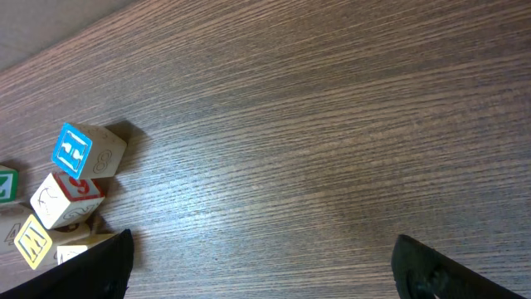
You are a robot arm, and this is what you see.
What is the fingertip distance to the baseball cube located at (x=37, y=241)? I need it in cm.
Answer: Around 18.7 cm, I'd say.
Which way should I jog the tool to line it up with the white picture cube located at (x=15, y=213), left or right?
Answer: Easy: left.
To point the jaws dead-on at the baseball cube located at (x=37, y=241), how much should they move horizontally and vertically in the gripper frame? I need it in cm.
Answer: It's 15.9 cm to the left and 6.6 cm down in the gripper's frame.
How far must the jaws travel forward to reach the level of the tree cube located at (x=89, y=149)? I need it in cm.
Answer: Approximately 8.8 cm.
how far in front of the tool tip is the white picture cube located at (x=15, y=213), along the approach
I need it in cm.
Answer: 10.8 cm from the fingertips.
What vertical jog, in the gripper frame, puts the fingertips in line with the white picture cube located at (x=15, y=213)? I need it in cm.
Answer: Shift 7.1 cm down.
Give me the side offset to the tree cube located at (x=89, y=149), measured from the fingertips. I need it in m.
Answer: Best guess: 0.116 m to the left.
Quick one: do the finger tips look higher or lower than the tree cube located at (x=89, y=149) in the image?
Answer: In the image, the finger tips appear lower than the tree cube located at (x=89, y=149).
